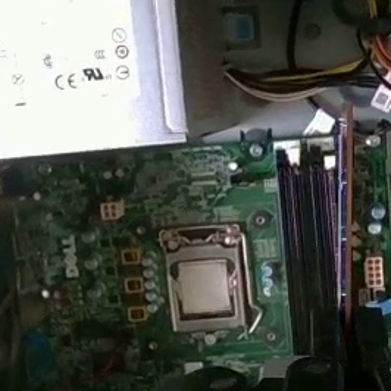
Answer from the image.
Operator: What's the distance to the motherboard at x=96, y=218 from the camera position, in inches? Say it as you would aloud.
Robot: fifteen inches
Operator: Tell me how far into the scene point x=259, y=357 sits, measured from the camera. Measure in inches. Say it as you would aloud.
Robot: fifteen inches
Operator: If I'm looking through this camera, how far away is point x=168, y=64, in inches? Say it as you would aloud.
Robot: eight inches
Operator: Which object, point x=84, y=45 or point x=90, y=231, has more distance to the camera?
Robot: point x=90, y=231
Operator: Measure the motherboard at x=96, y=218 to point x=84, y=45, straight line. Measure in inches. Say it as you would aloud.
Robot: seven inches
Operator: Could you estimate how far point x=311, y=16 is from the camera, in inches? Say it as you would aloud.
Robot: fourteen inches
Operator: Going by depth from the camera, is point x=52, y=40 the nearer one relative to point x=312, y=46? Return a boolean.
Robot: true
